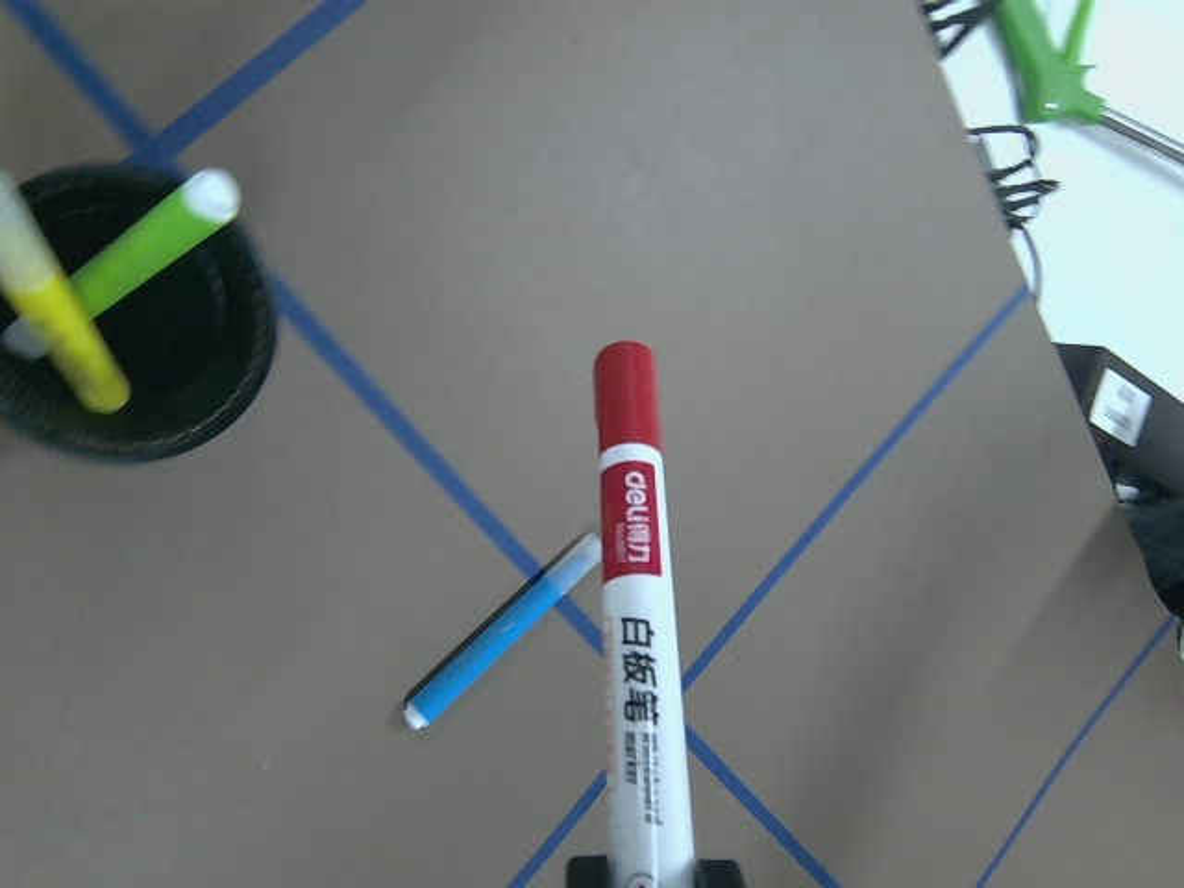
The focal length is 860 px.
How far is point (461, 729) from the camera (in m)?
0.450
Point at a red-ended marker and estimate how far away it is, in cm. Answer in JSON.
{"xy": [652, 837], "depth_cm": 14.2}
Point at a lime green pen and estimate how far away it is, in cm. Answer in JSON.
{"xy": [204, 204], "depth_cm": 25.8}
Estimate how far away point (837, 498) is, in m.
0.538
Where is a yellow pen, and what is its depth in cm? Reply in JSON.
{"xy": [34, 285], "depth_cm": 26.3}
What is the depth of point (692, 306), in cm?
46.0
